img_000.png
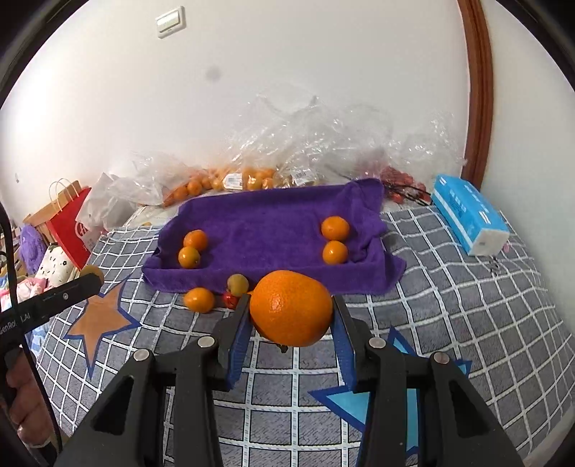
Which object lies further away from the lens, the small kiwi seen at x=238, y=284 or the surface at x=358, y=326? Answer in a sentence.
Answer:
Comparing how far the small kiwi seen at x=238, y=284 and the surface at x=358, y=326 are from the camera, the farther is the small kiwi seen at x=238, y=284.
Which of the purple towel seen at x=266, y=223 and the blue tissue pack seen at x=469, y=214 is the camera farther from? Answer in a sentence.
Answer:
Of the purple towel seen at x=266, y=223 and the blue tissue pack seen at x=469, y=214, the camera is farther from the purple towel.
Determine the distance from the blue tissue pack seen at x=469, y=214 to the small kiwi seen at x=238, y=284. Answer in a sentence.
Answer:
The vector from the blue tissue pack seen at x=469, y=214 to the small kiwi seen at x=238, y=284 has a length of 0.340 meters.
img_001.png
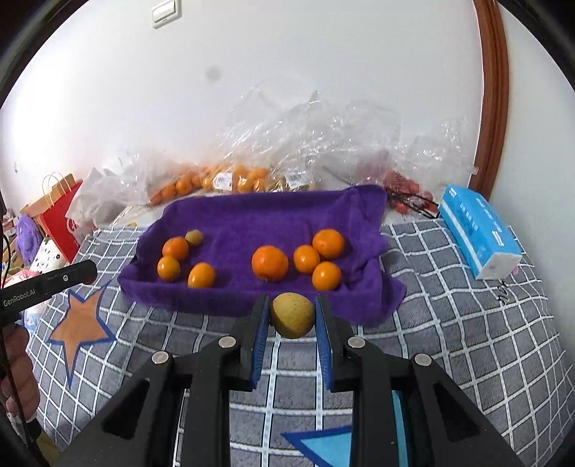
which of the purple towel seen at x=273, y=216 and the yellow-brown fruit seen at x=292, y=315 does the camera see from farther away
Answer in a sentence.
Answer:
Of the pair the purple towel seen at x=273, y=216 and the yellow-brown fruit seen at x=292, y=315, the one farther out is the purple towel.
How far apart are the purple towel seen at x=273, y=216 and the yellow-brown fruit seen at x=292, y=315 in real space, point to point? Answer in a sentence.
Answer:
The distance separating the purple towel seen at x=273, y=216 and the yellow-brown fruit seen at x=292, y=315 is roughly 0.278 meters.
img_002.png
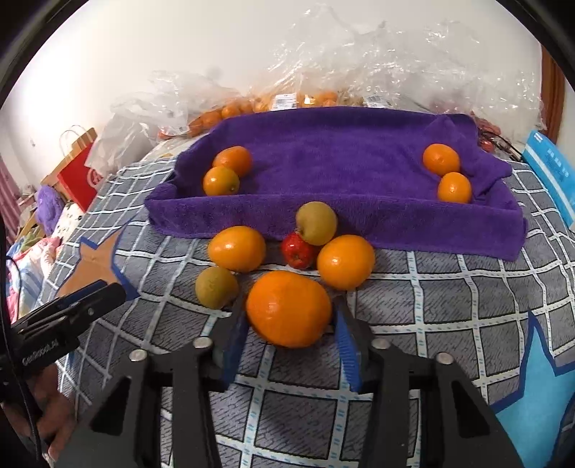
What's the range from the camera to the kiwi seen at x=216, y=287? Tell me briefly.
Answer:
The kiwi seen at x=216, y=287 sits 0.126 meters from the camera.
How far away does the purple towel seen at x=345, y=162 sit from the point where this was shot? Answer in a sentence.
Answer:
Relative to the camera, the purple towel seen at x=345, y=162 sits at a depth of 0.215 meters.
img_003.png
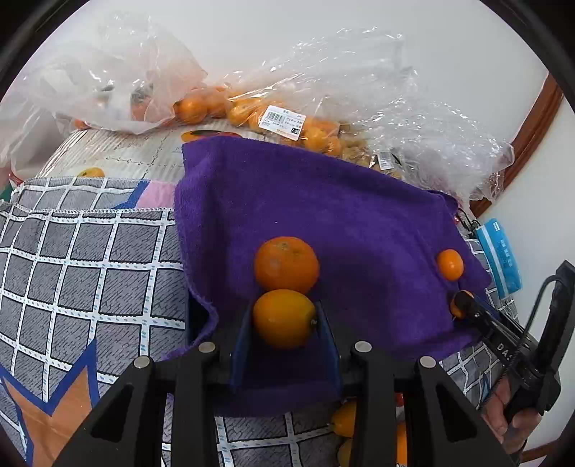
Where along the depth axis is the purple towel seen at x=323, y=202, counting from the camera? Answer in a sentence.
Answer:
The z-distance from the camera to the purple towel seen at x=323, y=202 is 0.219 meters.
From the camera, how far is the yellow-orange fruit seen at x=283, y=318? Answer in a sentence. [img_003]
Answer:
Along the camera's viewing axis, the yellow-orange fruit seen at x=283, y=318 is 0.104 meters out.
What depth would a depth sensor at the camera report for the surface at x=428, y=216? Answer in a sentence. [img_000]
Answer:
Along the camera's viewing axis, the surface at x=428, y=216 is 0.332 meters out.
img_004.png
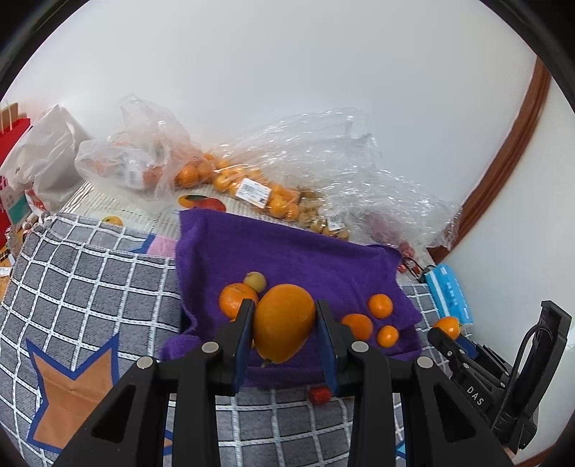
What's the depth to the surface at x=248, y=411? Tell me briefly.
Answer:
The surface at x=248, y=411 sits 0.170 meters from the camera.
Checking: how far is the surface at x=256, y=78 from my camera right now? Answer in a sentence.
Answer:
Measured from the camera, the surface at x=256, y=78 is 0.309 meters away.
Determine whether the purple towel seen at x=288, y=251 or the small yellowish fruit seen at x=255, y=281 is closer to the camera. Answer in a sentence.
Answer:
Out of the purple towel seen at x=288, y=251 and the small yellowish fruit seen at x=255, y=281, closest to the camera is the small yellowish fruit.
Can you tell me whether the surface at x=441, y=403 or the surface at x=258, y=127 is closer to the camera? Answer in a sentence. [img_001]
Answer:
Of the surface at x=441, y=403 and the surface at x=258, y=127, the lower depth value goes to the surface at x=441, y=403.
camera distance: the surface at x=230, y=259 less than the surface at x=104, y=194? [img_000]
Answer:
yes
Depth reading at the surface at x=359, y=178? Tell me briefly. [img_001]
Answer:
The scene depth at the surface at x=359, y=178 is 0.373 meters.
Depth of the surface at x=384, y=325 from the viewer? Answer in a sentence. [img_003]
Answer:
The camera sees the surface at x=384, y=325 at a depth of 0.162 meters.
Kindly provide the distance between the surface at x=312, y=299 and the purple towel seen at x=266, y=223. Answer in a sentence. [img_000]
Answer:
In the real scene, the surface at x=312, y=299 and the purple towel seen at x=266, y=223 are separated by 0.293 meters, point to point.
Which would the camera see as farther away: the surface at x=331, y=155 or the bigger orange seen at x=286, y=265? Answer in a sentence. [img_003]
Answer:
In terms of distance to the camera, between the surface at x=331, y=155 and the bigger orange seen at x=286, y=265 the larger belongs to the surface at x=331, y=155.
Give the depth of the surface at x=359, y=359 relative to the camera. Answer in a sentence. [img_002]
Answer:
From where the picture was taken, the surface at x=359, y=359 is about 0.069 meters away.
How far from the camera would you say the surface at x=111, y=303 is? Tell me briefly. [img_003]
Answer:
The depth of the surface at x=111, y=303 is 0.108 meters.
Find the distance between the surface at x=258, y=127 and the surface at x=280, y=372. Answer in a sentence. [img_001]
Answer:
Between the surface at x=258, y=127 and the surface at x=280, y=372, the distance is 0.432 meters.
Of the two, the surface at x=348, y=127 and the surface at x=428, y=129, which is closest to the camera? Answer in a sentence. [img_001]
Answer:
Between the surface at x=348, y=127 and the surface at x=428, y=129, the lens is nearest to the surface at x=348, y=127.
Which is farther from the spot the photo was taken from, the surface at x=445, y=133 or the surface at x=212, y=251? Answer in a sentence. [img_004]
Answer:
Between the surface at x=445, y=133 and the surface at x=212, y=251, the greater distance from the camera belongs to the surface at x=445, y=133.
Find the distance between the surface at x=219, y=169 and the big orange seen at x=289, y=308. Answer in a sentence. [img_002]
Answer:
The 3D distance between the surface at x=219, y=169 and the big orange seen at x=289, y=308 comes to 0.148 meters.
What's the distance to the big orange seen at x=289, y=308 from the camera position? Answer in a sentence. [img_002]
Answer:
The camera sees the big orange seen at x=289, y=308 at a depth of 0.095 meters.
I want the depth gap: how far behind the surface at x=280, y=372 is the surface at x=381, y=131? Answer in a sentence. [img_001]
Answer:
The difference in camera distance, the surface at x=381, y=131 minus the surface at x=280, y=372, is 0.101 meters.
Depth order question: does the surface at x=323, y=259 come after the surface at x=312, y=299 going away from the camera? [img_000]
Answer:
yes
